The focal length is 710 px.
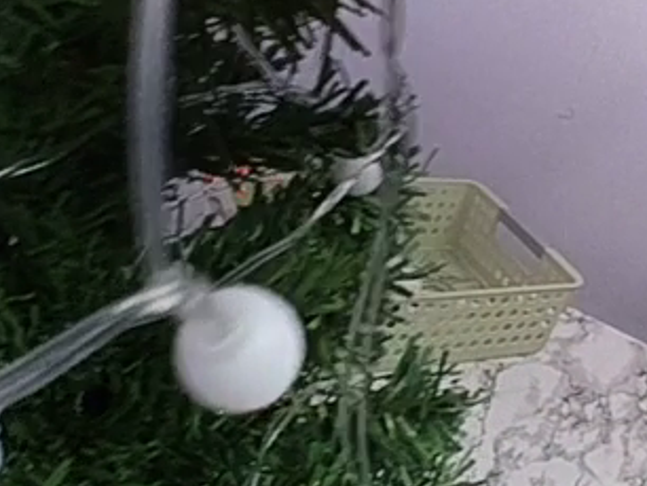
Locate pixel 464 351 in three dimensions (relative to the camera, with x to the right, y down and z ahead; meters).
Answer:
(0.122, 0.093, 0.604)

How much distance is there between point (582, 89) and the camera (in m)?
0.736

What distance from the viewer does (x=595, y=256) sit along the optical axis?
2.592ft

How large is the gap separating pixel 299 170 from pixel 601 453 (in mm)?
463

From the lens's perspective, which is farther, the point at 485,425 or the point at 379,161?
the point at 485,425

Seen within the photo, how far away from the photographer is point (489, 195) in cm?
74.3

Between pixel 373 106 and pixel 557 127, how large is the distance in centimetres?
63.4

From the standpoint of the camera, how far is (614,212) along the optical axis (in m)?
0.760

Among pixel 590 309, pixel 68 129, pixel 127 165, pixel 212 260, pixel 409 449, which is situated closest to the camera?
pixel 68 129

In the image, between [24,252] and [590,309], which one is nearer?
[24,252]

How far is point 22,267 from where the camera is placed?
0.169 meters

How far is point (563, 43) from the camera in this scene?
73.1 centimetres

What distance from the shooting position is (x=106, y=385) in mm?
187

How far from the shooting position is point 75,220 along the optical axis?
16.5 centimetres

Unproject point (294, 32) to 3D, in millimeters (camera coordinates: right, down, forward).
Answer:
(-7, -53, 175)

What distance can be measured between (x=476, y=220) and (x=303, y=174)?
592mm

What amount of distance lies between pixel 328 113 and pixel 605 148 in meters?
0.639

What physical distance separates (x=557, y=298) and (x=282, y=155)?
18.94 inches

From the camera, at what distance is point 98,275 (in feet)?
0.562

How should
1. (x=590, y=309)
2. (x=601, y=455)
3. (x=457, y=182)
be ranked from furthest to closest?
(x=590, y=309) > (x=457, y=182) > (x=601, y=455)

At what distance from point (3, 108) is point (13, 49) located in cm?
1.2

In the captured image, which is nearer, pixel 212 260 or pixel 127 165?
pixel 127 165

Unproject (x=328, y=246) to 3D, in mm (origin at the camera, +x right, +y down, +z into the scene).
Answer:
(1, 1, 184)
